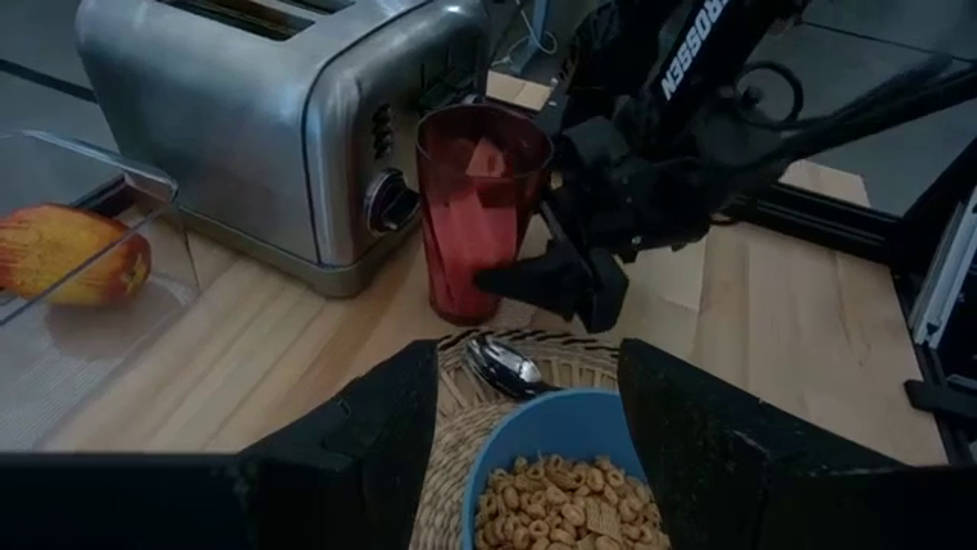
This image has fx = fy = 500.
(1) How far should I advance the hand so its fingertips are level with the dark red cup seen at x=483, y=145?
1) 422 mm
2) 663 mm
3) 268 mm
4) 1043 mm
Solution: 3) 268 mm
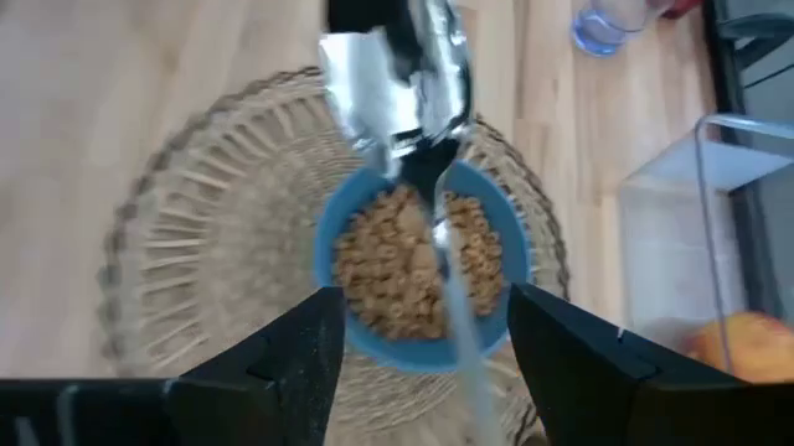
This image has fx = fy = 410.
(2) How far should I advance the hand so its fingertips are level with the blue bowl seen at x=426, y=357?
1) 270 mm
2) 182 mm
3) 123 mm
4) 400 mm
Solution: 3) 123 mm
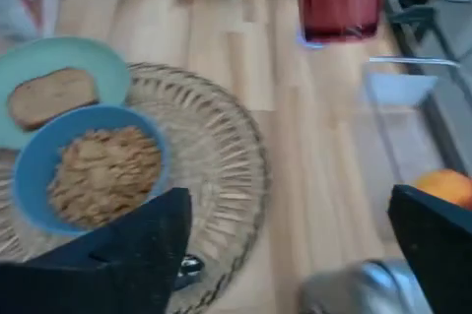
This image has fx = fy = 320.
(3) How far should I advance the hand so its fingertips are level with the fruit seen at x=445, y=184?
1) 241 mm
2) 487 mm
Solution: 1) 241 mm
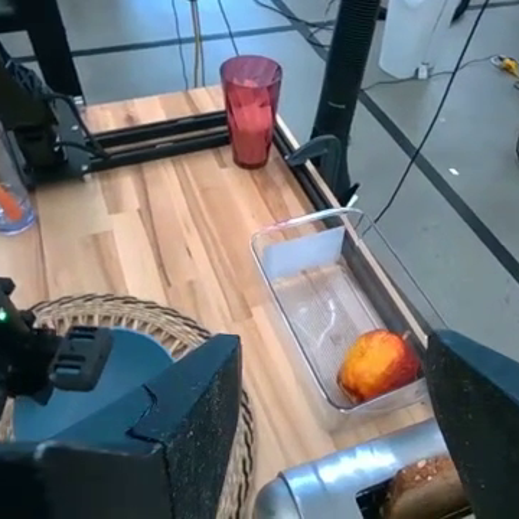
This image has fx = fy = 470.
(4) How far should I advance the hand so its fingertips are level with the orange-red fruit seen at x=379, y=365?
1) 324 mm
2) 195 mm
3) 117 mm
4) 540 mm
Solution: 1) 324 mm
